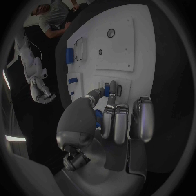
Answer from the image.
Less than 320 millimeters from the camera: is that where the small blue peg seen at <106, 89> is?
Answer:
Yep.
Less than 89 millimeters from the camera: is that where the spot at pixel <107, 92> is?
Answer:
Nope.
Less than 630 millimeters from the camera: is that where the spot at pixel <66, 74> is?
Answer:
Yep.
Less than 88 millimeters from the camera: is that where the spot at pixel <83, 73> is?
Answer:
Nope.
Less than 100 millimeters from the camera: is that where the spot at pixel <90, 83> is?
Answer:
Nope.
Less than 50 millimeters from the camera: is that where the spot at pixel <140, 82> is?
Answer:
Nope.
